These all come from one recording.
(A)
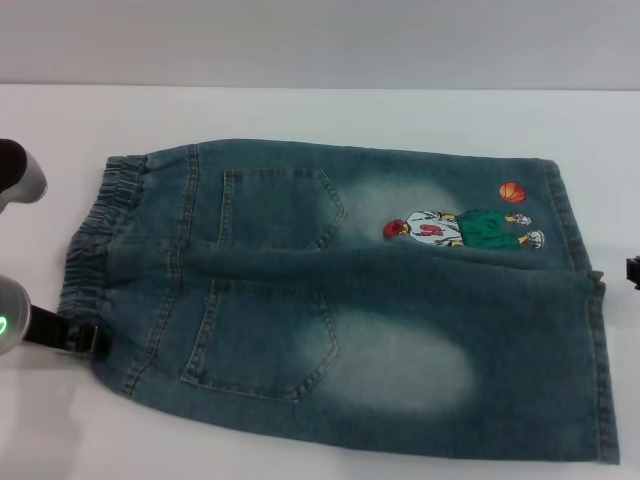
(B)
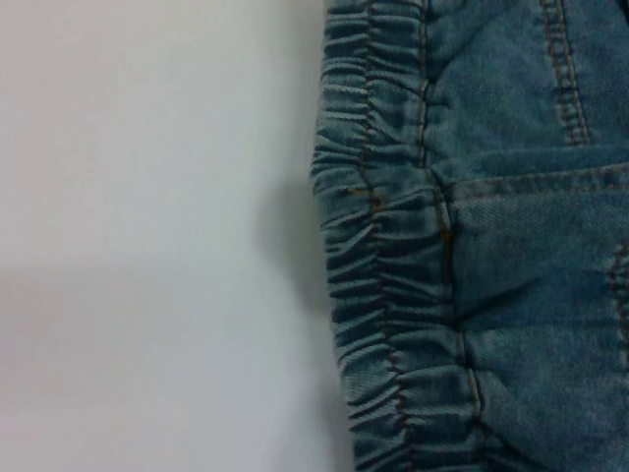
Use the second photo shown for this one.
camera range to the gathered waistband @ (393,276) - 20.5 cm.
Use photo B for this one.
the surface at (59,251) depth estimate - 22.1 cm.
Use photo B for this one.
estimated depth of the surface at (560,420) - 19.2 cm.
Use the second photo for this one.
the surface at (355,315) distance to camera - 20.2 cm.
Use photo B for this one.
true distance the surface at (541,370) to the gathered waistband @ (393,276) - 5.6 cm.
